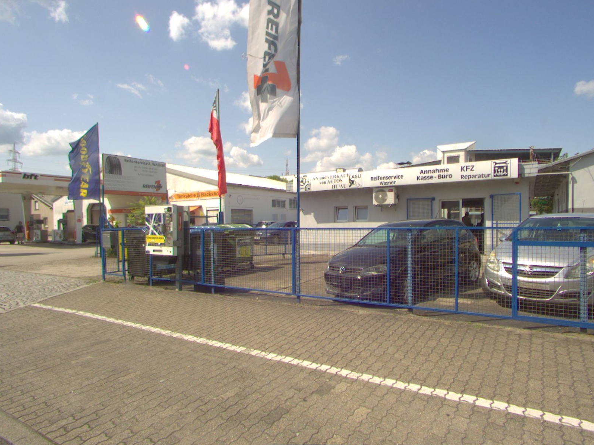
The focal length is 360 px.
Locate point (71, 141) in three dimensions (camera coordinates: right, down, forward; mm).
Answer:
(-10212, -3526, 17026)

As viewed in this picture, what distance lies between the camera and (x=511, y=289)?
5.46 meters

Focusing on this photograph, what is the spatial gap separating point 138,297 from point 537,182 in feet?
45.1

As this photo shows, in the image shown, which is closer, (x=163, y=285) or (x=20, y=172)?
(x=163, y=285)

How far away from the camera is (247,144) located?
664cm

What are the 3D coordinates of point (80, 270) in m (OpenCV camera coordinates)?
(-7.00, 1.49, 12.08)

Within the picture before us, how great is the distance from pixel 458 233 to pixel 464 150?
75.0 m

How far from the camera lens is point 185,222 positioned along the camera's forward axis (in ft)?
26.3

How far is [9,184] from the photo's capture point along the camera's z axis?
26.7m

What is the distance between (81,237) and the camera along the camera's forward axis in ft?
94.5

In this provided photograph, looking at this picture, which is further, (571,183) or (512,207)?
(571,183)

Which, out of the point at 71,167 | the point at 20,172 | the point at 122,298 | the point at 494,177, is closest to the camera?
the point at 122,298

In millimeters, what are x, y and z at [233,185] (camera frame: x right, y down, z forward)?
(-5244, -2984, 30639)

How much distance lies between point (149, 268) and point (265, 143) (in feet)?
14.9

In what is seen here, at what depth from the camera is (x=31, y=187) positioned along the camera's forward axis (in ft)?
95.0

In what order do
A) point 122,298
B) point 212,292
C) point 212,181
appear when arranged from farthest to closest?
1. point 212,181
2. point 212,292
3. point 122,298

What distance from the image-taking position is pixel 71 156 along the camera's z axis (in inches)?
671

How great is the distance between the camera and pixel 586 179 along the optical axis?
86.9 ft

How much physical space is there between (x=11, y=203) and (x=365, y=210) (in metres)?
54.9

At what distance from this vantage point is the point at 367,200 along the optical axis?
15511 mm

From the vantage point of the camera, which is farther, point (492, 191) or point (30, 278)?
point (492, 191)

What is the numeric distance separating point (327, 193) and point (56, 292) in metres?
11.1

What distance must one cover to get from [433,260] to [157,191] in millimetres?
8556
